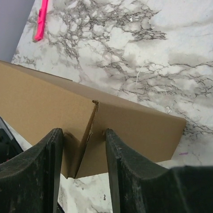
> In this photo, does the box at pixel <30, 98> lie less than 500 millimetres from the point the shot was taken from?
yep
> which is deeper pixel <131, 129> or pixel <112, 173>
pixel <131, 129>
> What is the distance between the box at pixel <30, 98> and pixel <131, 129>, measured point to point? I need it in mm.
roughly 104 millimetres
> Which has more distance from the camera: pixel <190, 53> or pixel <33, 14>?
pixel <33, 14>
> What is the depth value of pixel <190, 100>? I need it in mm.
roughly 278 millimetres
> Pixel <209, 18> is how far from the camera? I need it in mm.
roughly 284 millimetres
